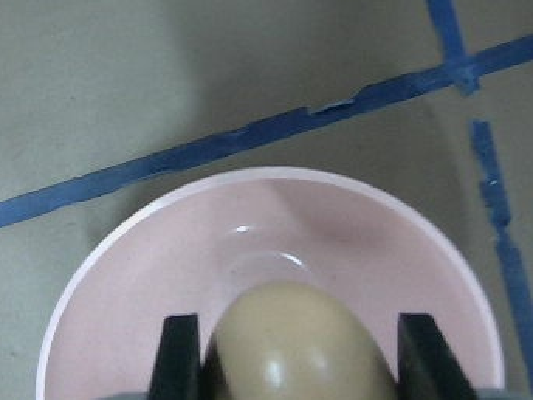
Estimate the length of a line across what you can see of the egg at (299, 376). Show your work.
Actual size ≈ 3.7 cm
Opposite edges: (219, 376), (392, 376)
Size in pixels = 392 - 219 = 173 px
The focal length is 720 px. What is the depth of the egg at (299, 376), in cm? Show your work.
Depth = focal length × actual size / size in pixels = 720 × 3.7 / 173 = 15.4 cm
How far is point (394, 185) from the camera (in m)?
0.306
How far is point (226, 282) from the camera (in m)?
0.286
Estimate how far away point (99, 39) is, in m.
0.295
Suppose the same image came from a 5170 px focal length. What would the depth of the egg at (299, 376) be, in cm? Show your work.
Depth = focal length × actual size / size in pixels = 5170 × 3.7 / 173 = 110.6 cm
